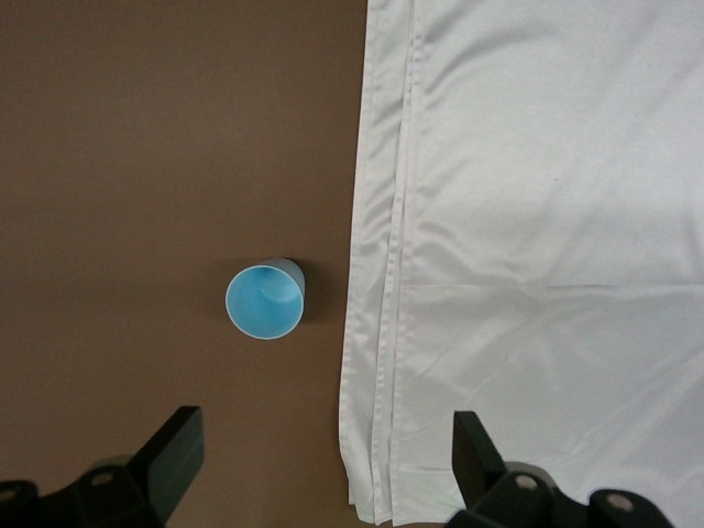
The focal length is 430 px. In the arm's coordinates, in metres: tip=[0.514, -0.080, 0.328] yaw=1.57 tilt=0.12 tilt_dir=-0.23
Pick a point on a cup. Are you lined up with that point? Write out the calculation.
Cup: at (265, 299)
Where the gripper would land: (354, 263)
Offset right in the image ≈ -0.105 m
Offset up in the image ≈ -0.040 m
Image right, in the arm's axes = (cos(yaw), sin(yaw)) = (cos(1.57), sin(1.57)) = (0.001, 1.000)
Image up, in the arm's axes = (-sin(yaw), cos(yaw)) = (-1.000, 0.001)
Move = offset right × image right + offset up × image up = -0.105 × (0.001, 1.000) + (-0.040) × (-1.000, 0.001) = (0.040, -0.105) m
New position = tip + move = (0.514, -0.080) + (0.040, -0.105) = (0.554, -0.185) m
Length of the move = √(0.040² + (-0.105)²) = 0.112 m
Lined up (within 0.02 m)? 0.112 ≥ 0.02, so no
